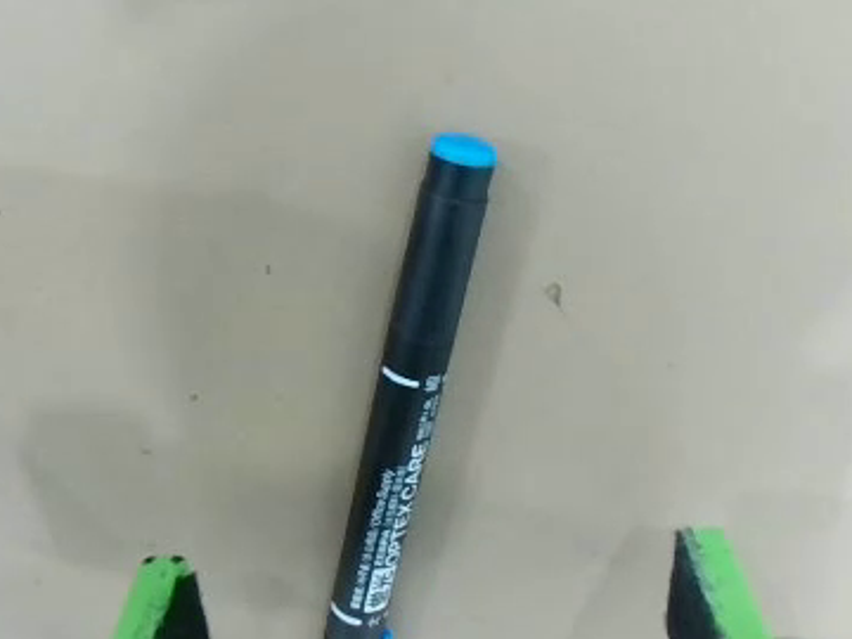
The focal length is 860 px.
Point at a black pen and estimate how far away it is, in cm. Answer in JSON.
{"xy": [460, 166], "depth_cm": 11.3}
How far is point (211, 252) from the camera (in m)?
0.13
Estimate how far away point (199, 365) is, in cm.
13.8
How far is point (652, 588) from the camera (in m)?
0.16
